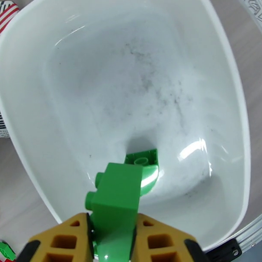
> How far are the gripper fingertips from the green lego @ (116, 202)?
0.033 metres
